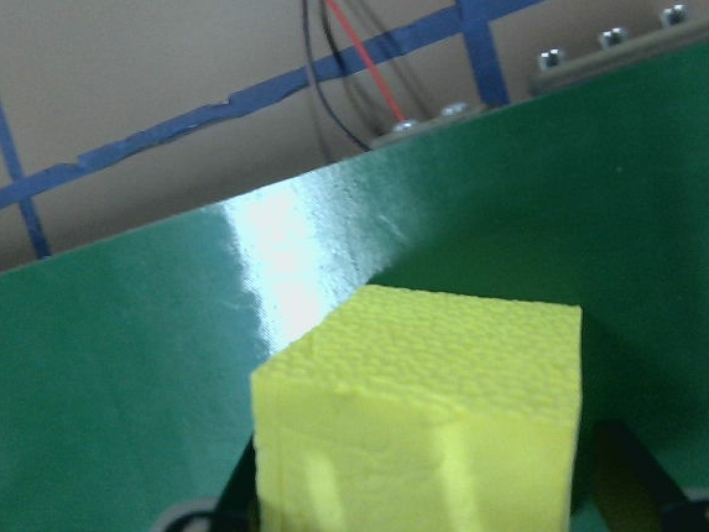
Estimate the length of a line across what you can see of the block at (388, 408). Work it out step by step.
True size: about 6.3 cm
Opposite edges: (253, 408), (580, 408)
Size in the image = 580 - 253 = 327 px
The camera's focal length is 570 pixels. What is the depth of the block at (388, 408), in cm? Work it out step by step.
Distance = focal length * true size / size in the image = 570 * 6.3 / 327 = 11.0 cm
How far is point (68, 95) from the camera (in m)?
0.26
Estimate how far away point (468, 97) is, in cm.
20.7
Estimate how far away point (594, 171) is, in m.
0.13
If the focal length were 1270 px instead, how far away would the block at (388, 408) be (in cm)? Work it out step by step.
Distance = focal length * true size / size in the image = 1270 * 6.3 / 327 = 24.5 cm
